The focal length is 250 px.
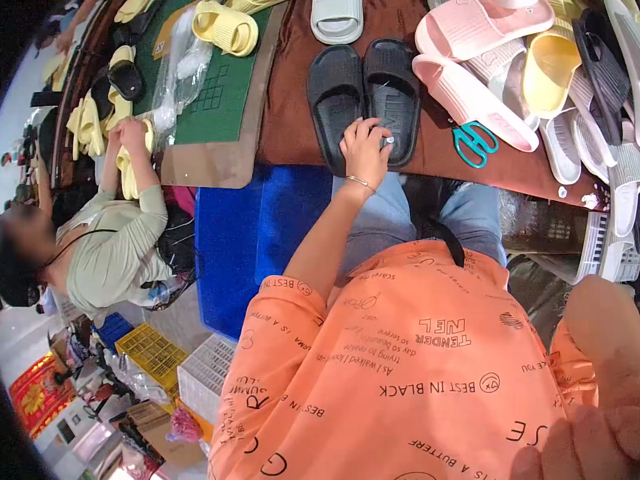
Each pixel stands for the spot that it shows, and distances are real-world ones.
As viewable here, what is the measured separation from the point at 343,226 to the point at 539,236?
91.1 cm

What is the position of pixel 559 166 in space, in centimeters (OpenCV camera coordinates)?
(46.2, -15.3, 29.5)

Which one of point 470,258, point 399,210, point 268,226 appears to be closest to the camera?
point 470,258

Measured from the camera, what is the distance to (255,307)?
300mm

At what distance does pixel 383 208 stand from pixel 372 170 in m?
0.10

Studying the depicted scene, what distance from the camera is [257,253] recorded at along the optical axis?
1146mm

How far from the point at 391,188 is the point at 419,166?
0.249 feet

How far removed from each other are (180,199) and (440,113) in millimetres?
768

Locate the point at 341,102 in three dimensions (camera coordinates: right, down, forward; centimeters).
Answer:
(3.3, -25.2, 40.3)

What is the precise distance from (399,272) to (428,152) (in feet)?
0.81

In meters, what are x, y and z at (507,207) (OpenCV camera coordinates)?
(0.706, -0.131, 0.732)

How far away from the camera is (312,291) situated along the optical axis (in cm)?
31.0

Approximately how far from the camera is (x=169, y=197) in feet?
2.38

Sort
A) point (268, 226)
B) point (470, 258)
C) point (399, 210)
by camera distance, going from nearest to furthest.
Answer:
point (470, 258), point (399, 210), point (268, 226)

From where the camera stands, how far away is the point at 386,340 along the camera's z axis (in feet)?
0.70

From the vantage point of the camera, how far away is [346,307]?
28.6cm

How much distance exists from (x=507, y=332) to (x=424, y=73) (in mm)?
402

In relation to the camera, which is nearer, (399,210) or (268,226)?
(399,210)

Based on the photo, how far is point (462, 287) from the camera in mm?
259

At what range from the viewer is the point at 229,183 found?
519 millimetres

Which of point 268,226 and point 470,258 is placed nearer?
point 470,258

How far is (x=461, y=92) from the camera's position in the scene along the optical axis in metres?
0.27
